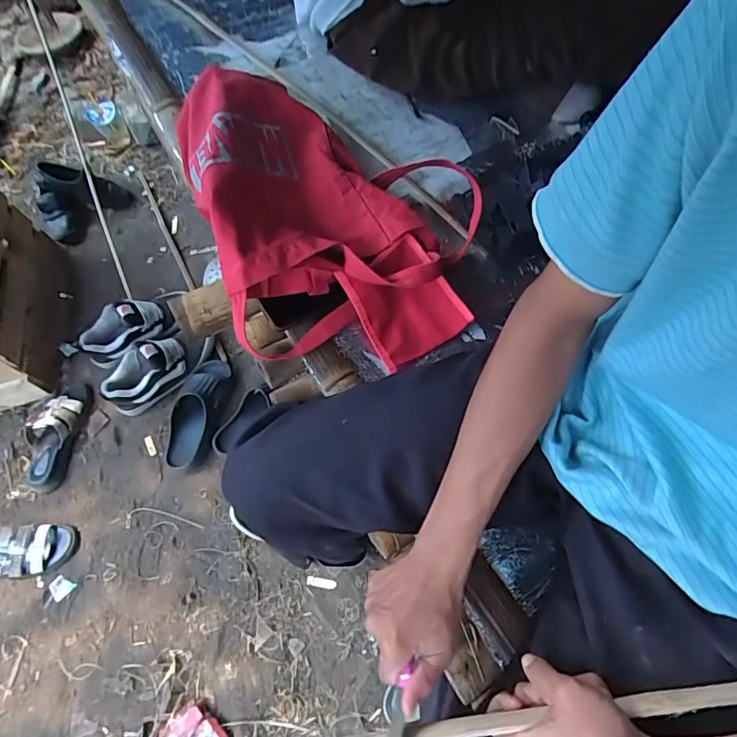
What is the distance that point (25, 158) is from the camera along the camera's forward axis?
155.8cm

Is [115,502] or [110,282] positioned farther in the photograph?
[110,282]

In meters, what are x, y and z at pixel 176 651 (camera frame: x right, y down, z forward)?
(-0.363, 0.536, 0.929)

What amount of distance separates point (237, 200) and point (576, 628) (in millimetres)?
546

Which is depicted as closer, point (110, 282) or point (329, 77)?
point (329, 77)

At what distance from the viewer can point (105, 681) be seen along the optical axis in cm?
92.1

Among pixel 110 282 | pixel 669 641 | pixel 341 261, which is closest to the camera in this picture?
pixel 669 641

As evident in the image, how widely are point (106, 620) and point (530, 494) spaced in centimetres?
90.9

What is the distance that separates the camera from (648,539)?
1.229 ft

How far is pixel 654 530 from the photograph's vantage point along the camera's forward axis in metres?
0.37

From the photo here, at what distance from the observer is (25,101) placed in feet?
5.58

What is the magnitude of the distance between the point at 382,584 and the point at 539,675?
144 mm

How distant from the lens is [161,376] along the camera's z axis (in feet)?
3.57

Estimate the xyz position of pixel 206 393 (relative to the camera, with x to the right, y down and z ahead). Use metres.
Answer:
(-0.355, 0.055, 1.076)

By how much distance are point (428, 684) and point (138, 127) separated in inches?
64.83

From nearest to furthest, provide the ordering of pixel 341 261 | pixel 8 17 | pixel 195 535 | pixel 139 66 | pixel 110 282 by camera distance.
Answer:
pixel 341 261 → pixel 139 66 → pixel 195 535 → pixel 110 282 → pixel 8 17

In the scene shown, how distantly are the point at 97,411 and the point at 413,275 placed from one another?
3.037 ft

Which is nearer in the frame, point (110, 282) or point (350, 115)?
point (350, 115)

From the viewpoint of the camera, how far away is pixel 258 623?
0.94 m

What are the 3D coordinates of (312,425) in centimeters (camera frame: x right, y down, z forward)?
(-5.6, 5.7, 49.2)

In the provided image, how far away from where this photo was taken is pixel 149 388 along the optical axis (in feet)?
3.56

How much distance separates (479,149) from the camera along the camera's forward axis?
73.8cm

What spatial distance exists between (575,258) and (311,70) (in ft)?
2.25
